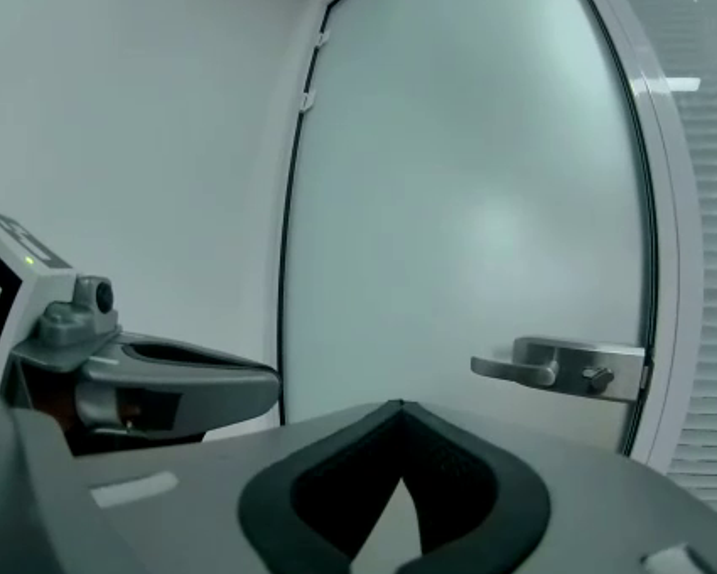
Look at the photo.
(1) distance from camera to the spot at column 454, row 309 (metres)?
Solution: 0.37 metres.
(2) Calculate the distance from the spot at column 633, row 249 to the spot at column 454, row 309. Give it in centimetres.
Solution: 25 centimetres.
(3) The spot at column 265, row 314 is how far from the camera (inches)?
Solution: 31 inches.
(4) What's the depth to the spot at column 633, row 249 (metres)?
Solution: 0.18 metres.
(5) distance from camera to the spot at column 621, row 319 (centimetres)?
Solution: 19 centimetres.
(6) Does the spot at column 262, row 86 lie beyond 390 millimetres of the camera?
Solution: Yes.
